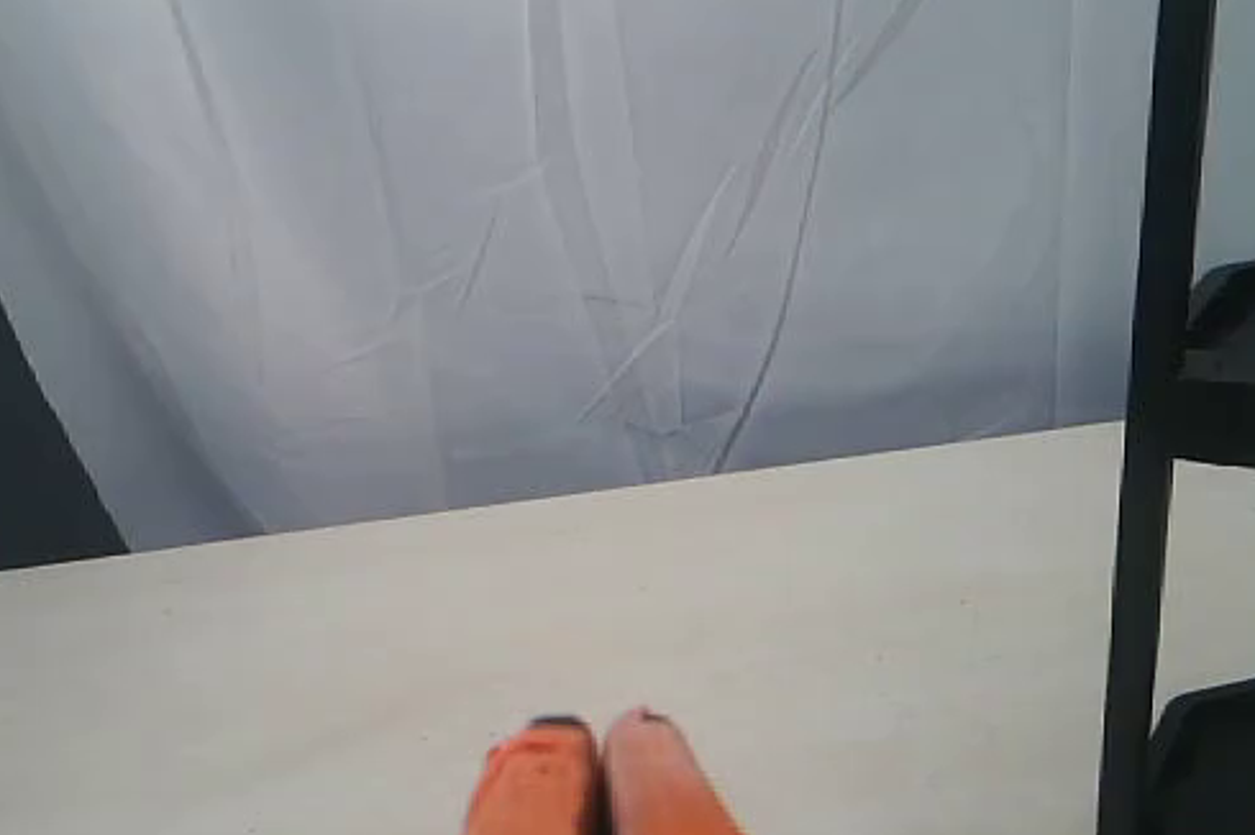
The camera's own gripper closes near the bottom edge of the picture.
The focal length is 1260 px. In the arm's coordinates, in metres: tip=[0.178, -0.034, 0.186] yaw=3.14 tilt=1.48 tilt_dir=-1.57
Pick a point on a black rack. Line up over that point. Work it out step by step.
Black rack: at (1153, 421)
Spot straight below the gripper: below the picture
Error right in the picture ≈ 0.138 m
Error up in the picture ≈ 0.197 m
Picture right, in the arm's axes = (cos(yaw), sin(yaw)) = (cos(3.14), sin(3.14)) = (-1.000, 0.002)
Picture up, in the arm's axes = (-sin(yaw), cos(yaw)) = (-0.002, -1.000)
Move = error right × picture right + error up × picture up = 0.138 × (-1.000, 0.002) + 0.197 × (-0.002, -1.000) = (-0.138, -0.197) m
Target = tip + move = (0.178, -0.034) + (-0.138, -0.197) = (0.040, -0.231) m
Length of the move = √((-0.138)² + (-0.197)²) = 0.241 m
Lined up already (within 0.02 m)? 0.241 ≥ 0.02, so no
